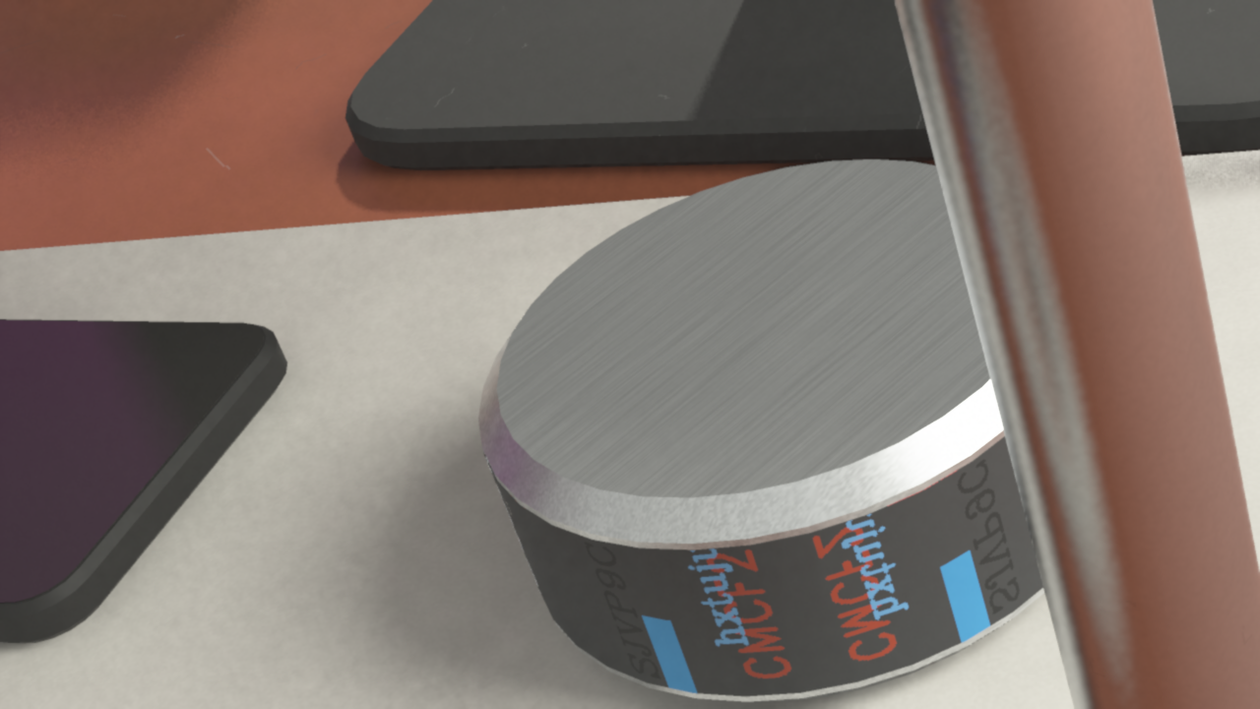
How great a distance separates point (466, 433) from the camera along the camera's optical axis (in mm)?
383

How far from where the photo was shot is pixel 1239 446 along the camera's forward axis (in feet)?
1.067

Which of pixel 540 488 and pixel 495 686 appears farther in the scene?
pixel 495 686

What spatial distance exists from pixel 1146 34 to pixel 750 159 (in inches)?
10.12

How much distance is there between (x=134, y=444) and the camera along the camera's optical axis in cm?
39.4

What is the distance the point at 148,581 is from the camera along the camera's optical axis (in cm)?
37.5

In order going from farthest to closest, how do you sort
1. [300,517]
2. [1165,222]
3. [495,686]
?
[300,517], [495,686], [1165,222]

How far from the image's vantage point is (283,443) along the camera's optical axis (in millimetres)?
397

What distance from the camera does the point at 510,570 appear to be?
0.350 m

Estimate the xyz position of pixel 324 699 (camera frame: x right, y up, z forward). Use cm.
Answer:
(-4.4, -4.9, 33.8)

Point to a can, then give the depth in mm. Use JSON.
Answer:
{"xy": [764, 441], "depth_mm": 297}

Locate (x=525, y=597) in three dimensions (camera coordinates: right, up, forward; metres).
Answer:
(-0.015, -0.035, 0.344)

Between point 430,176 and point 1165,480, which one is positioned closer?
point 1165,480

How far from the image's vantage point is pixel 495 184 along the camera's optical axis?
0.472m

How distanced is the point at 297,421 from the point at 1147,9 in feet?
0.776

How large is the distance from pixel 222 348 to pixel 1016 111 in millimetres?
247

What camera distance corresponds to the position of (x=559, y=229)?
1.407 feet

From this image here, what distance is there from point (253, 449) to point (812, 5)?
0.497 ft
